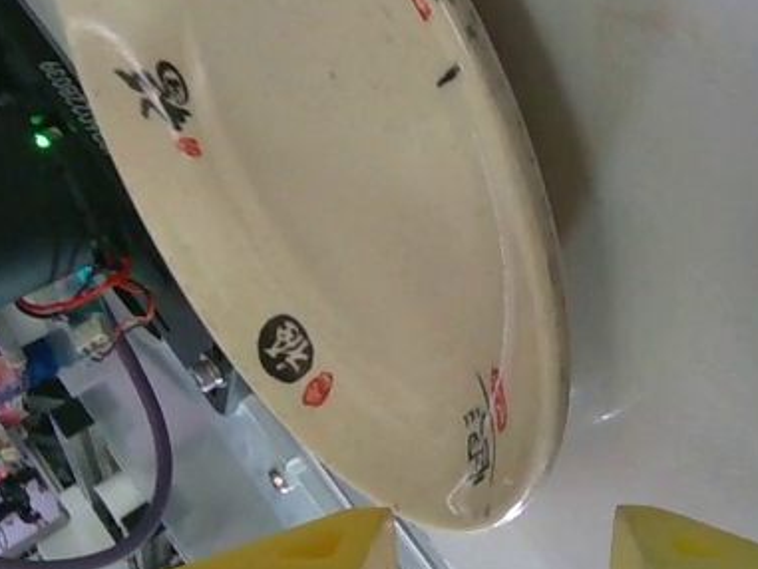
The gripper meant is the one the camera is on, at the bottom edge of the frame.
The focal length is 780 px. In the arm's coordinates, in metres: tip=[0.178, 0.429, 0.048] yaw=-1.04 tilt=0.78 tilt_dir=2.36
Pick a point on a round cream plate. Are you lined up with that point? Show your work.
Round cream plate: pixel (295, 84)
Going straight down, the gripper lands at: (670, 392)
Error right in the picture ≈ -0.088 m
Error up in the picture ≈ 0.022 m
Picture right, in the arm's axes = (cos(yaw), sin(yaw)) = (cos(-1.04), sin(-1.04)) = (0.506, -0.862)
Picture up, in the arm's axes = (-sin(yaw), cos(yaw)) = (0.862, 0.506)
Move = error right · picture right + error up · picture up = -0.088 · (0.506, -0.862) + 0.022 · (0.862, 0.506) = (-0.026, 0.087) m
Goal = tip + move = (0.178, 0.429) + (-0.026, 0.087) = (0.152, 0.516) m
Distance to move = √((-0.026)² + 0.087²) = 0.091 m
Lined up (within 0.02 m)? 0.091 ≥ 0.02, so no
